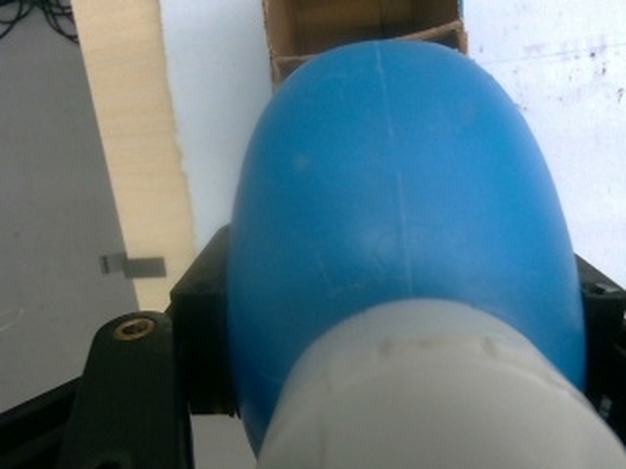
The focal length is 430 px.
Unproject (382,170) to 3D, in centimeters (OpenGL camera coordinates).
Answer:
(1.2, 1.1, -7.2)

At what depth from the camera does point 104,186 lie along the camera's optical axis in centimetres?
110.5

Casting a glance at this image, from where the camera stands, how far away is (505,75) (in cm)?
35.7

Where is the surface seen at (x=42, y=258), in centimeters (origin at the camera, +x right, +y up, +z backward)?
(-71.7, -6.5, -116.4)

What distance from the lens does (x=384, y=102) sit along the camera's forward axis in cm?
7.7

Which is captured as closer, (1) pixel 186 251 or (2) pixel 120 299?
(1) pixel 186 251

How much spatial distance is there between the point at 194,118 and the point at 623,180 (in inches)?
15.48

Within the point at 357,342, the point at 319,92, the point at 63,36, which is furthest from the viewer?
the point at 63,36

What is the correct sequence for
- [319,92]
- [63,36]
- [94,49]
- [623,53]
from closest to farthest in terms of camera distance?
[319,92]
[623,53]
[94,49]
[63,36]

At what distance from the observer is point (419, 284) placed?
0.07 metres

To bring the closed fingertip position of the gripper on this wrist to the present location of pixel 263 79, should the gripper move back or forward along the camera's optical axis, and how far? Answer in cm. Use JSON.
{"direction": "forward", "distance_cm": 27.3}

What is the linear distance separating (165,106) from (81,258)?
895 millimetres

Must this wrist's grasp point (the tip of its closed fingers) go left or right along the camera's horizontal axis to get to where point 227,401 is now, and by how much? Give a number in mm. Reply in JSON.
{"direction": "left", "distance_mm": 32}

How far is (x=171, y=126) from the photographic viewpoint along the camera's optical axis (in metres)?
0.41

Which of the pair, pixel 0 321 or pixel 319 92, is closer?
pixel 319 92

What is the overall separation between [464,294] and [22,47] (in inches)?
52.05

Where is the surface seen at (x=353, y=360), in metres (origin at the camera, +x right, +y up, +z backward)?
(0.006, -0.017, -0.058)

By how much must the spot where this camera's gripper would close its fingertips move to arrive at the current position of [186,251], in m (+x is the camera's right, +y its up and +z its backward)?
(-0.143, -0.009, -0.326)

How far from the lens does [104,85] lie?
41.5 cm

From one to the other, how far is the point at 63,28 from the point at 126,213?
878 mm

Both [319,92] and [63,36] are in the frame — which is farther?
[63,36]

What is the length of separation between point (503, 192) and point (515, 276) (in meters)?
0.01

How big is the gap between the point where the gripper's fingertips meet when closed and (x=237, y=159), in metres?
0.31

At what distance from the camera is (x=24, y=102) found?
3.577ft

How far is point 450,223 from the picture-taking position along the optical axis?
2.70 inches

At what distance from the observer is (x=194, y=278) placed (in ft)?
0.27
